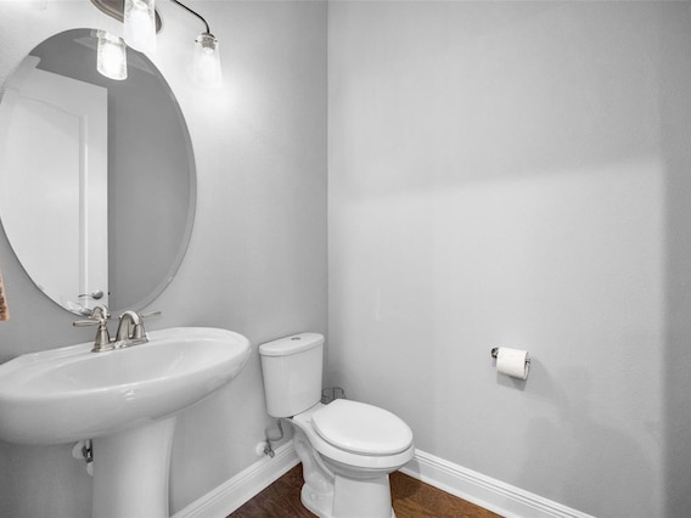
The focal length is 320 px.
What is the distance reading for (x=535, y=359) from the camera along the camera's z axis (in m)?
1.32

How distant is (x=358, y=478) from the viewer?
1.26m

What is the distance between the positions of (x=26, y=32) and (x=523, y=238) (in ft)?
5.84

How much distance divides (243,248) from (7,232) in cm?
75

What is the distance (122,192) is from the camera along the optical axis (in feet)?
3.73

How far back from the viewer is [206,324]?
52.8 inches

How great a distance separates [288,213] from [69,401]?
121 cm

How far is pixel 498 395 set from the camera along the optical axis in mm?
1411

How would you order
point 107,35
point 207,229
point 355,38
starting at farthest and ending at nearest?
point 355,38, point 207,229, point 107,35

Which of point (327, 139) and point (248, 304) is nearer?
point (248, 304)

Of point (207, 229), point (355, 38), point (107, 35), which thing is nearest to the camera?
point (107, 35)

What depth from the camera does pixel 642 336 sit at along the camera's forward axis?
1.13 m

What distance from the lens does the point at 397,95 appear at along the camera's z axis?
1.67 meters

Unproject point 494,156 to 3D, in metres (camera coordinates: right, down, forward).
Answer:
(0.65, -0.45, 1.40)

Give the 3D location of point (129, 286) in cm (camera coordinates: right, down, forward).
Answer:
(-75, 10, 114)

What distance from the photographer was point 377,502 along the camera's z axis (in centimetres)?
128

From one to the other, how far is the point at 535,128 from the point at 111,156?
1595mm

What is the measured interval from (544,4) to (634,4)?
0.30 m

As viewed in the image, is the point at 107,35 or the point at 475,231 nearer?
the point at 107,35

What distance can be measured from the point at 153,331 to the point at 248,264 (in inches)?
18.8

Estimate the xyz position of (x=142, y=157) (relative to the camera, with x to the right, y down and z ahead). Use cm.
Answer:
(-74, -37, 119)

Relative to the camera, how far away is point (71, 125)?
1014 mm

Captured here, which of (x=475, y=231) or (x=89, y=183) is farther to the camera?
(x=475, y=231)
